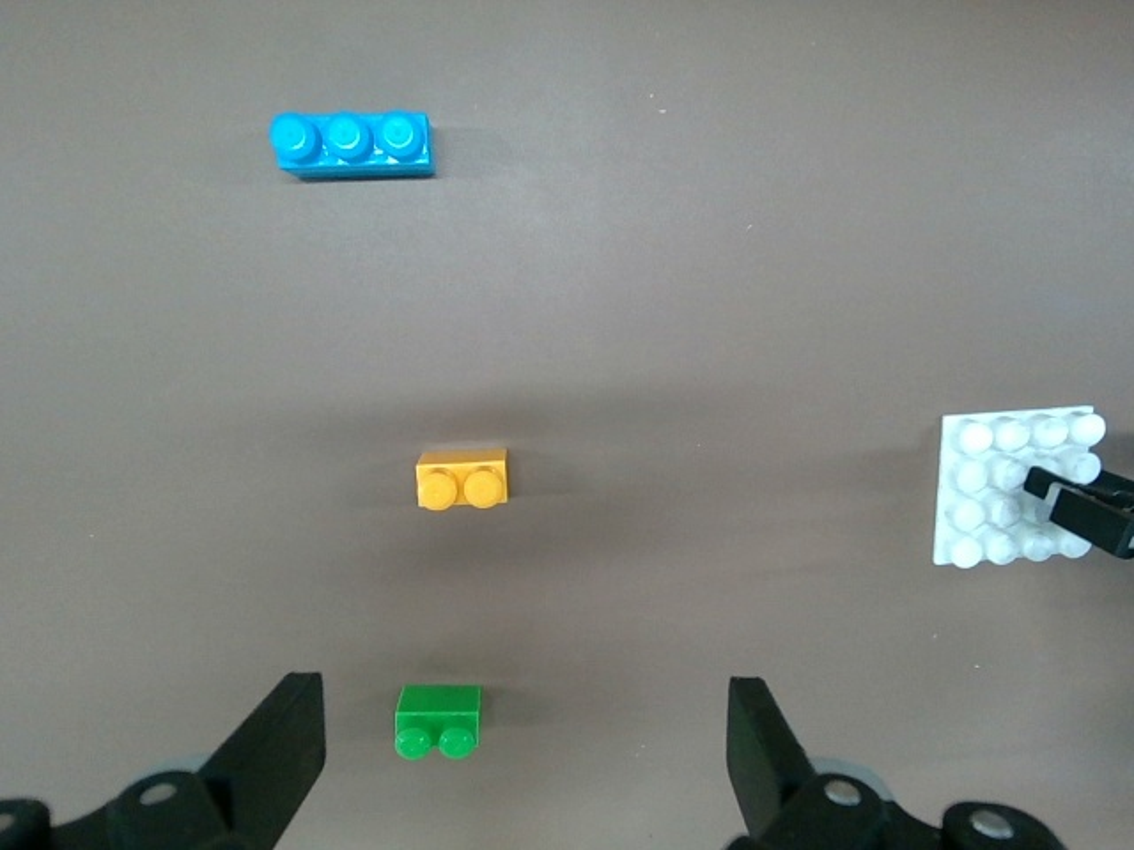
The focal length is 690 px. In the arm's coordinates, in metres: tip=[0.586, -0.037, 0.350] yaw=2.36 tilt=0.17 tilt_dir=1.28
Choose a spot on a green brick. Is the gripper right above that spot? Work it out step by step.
Green brick: pixel (438, 725)
Where the gripper would land: (519, 404)
Gap right in the picture ~ -0.072 m
Gap up in the picture ~ -0.234 m
Picture right, in the arm's axes = (cos(yaw), sin(yaw)) = (cos(2.36), sin(2.36)) = (-0.710, 0.704)
Picture up, in the arm's axes = (-sin(yaw), cos(yaw)) = (-0.704, -0.710)
Move = gap right * picture right + gap up * picture up = -0.072 * (-0.710, 0.704) + (-0.234) * (-0.704, -0.710) = (0.216, 0.115) m
Goal = tip + move = (0.586, -0.037) + (0.216, 0.115) = (0.802, 0.078) m
Length of the move = sqrt(0.216**2 + 0.115**2) = 0.245 m
Lined up (within 0.02 m)? 0.245 >= 0.02, so no
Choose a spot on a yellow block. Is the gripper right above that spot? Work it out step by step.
Yellow block: pixel (465, 482)
Where the gripper would land: (519, 404)
Gap right in the picture ~ -0.040 m
Gap up in the picture ~ -0.045 m
Picture right, in the arm's axes = (cos(yaw), sin(yaw)) = (cos(2.36), sin(2.36)) = (-0.710, 0.704)
Picture up, in the arm's axes = (-sin(yaw), cos(yaw)) = (-0.704, -0.710)
Move = gap right * picture right + gap up * picture up = -0.040 * (-0.710, 0.704) + (-0.045) * (-0.704, -0.710) = (0.060, 0.004) m
Goal = tip + move = (0.586, -0.037) + (0.060, 0.004) = (0.646, -0.033) m
Length of the move = sqrt(0.060**2 + 0.004**2) = 0.060 m
Lined up (within 0.02 m)? 0.060 >= 0.02, so no
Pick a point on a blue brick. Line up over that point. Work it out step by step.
Blue brick: pixel (351, 144)
Where the gripper would land: (519, 404)
Gap right in the picture ~ -0.096 m
Gap up in the picture ~ 0.176 m
Picture right, in the arm's axes = (cos(yaw), sin(yaw)) = (cos(2.36), sin(2.36)) = (-0.710, 0.704)
Picture up, in the arm's axes = (-sin(yaw), cos(yaw)) = (-0.704, -0.710)
Move = gap right * picture right + gap up * picture up = -0.096 * (-0.710, 0.704) + 0.176 * (-0.704, -0.710) = (-0.056, -0.193) m
Goal = tip + move = (0.586, -0.037) + (-0.056, -0.193) = (0.530, -0.230) m
Length of the move = sqrt((-0.056)**2 + (-0.193)**2) = 0.201 m
Lined up before the move (within 0.02 m)? 0.201 >= 0.02, so no
